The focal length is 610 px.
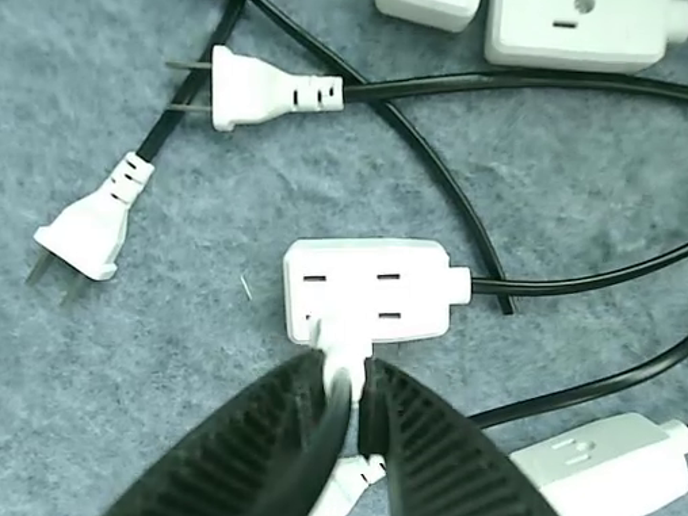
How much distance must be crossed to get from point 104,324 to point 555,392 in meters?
0.151

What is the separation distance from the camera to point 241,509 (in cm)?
8.6

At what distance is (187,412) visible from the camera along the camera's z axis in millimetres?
209

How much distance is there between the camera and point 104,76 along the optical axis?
0.196 m

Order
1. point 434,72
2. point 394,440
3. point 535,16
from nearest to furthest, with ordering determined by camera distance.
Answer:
point 394,440
point 535,16
point 434,72

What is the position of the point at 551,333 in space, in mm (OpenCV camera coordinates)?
(69, 25, 198)

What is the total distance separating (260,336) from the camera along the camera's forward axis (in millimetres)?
204

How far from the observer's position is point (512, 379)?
20.1 centimetres

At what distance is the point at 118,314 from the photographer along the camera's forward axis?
0.675 ft

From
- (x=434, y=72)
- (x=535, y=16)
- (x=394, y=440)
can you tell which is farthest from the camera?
(x=434, y=72)

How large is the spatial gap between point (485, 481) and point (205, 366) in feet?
0.438

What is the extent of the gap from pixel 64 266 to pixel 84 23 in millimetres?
76

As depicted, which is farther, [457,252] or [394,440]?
[457,252]

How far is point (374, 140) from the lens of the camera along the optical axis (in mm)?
193

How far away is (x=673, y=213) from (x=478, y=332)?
7.3cm

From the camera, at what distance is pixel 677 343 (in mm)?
183

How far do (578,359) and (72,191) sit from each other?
17.3 centimetres

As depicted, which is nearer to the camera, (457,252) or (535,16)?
(535,16)

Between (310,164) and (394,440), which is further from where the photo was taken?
(310,164)

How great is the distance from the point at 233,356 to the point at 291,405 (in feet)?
0.333

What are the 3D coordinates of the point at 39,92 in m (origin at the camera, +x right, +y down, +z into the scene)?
(-0.095, -0.052, 0.198)

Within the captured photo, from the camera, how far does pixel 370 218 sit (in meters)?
0.197

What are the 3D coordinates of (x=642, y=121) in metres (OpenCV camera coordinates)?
(0.094, -0.043, 0.188)
